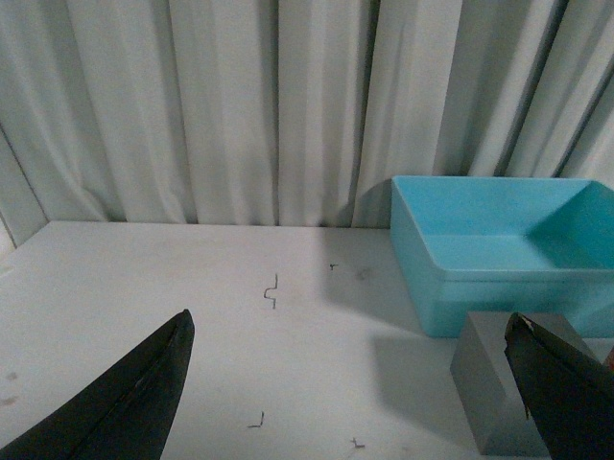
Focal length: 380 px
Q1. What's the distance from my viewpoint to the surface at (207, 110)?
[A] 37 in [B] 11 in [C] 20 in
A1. [C] 20 in

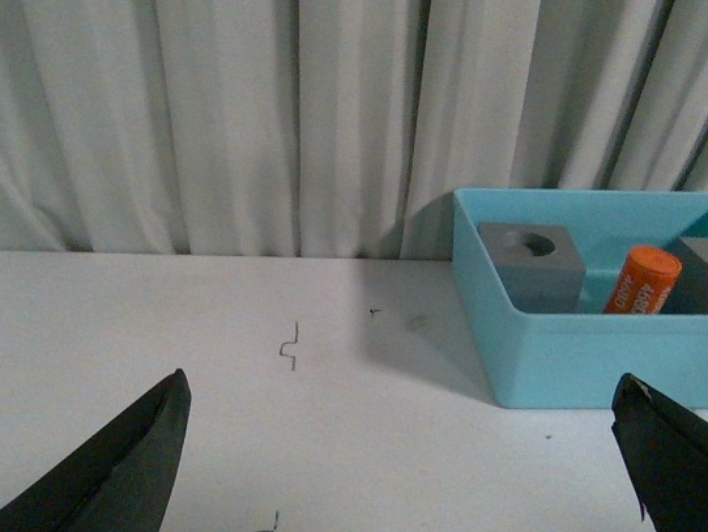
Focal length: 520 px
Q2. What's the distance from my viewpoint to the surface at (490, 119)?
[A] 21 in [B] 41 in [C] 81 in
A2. [A] 21 in

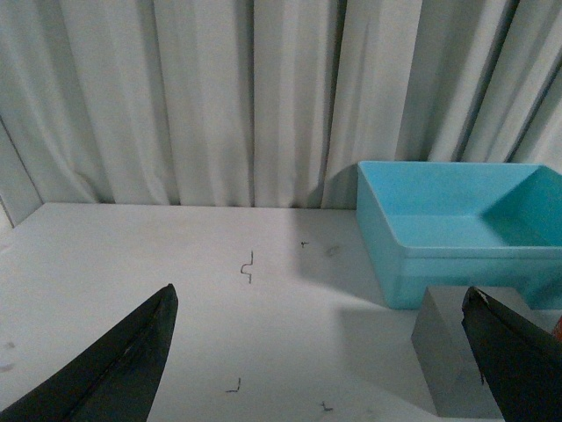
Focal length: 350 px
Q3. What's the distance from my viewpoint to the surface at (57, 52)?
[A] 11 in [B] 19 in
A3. [B] 19 in

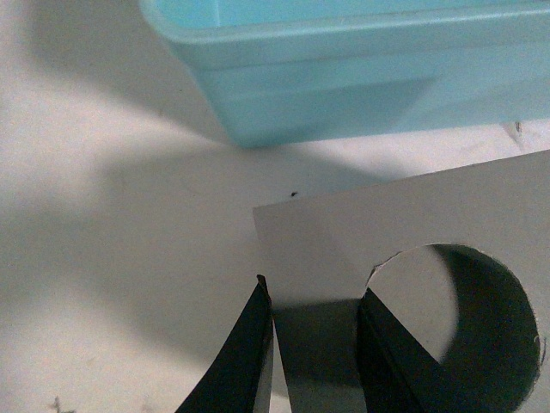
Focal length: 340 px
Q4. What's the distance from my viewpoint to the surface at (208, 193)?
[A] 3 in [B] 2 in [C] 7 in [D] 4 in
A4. [C] 7 in

